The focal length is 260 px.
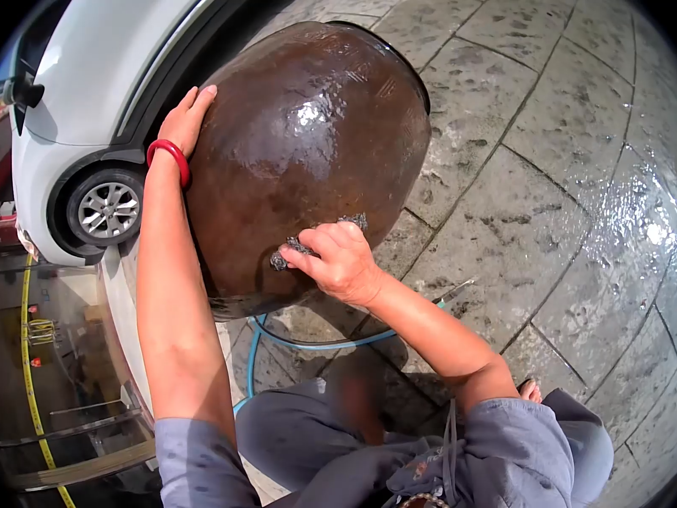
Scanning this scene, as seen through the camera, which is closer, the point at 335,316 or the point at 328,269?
the point at 328,269

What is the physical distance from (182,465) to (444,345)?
12.73 inches

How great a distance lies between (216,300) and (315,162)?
0.27 metres

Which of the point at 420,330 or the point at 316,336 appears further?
the point at 316,336

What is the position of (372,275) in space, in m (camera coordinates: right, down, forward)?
(0.043, 0.027, 0.324)

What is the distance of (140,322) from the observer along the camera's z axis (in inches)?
7.70

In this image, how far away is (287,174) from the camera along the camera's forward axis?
27.3cm

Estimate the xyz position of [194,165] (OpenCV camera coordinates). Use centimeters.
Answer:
(-17.6, -11.1, 27.0)

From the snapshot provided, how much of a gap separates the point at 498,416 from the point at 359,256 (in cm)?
24.5

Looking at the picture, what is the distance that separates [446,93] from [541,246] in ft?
1.51

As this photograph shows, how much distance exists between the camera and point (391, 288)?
1.094 feet

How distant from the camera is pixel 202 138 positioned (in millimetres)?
262

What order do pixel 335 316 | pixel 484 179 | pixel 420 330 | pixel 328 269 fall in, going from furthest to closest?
pixel 335 316 > pixel 484 179 > pixel 420 330 > pixel 328 269

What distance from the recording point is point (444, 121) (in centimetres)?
56.4

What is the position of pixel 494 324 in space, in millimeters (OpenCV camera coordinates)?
(350, 152, 489)

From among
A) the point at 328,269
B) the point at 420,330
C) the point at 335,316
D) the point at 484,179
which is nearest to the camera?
the point at 328,269

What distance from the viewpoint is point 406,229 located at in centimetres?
60.3

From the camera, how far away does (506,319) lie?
1.567 feet

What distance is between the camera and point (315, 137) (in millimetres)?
268

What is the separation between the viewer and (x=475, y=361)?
281 mm

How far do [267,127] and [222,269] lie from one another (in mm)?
194

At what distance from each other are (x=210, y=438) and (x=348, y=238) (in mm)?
246
